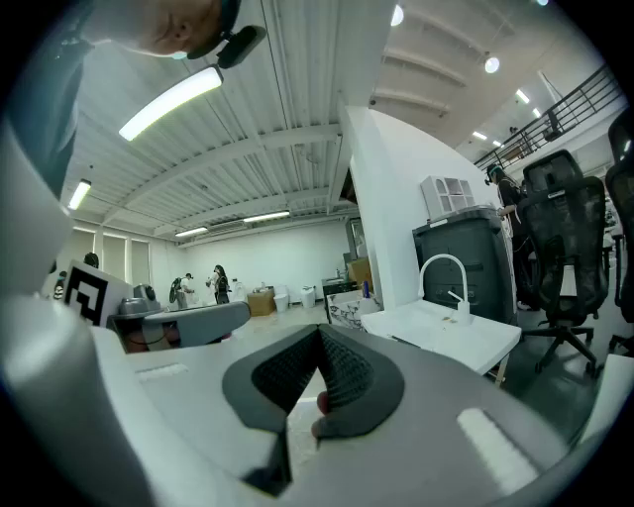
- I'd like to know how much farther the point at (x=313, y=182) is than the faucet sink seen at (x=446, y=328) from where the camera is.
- around 2.43 m
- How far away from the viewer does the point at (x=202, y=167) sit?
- around 1.55 m
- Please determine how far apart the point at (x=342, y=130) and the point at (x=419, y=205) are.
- around 1.50 m
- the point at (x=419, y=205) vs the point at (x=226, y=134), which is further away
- the point at (x=419, y=205)
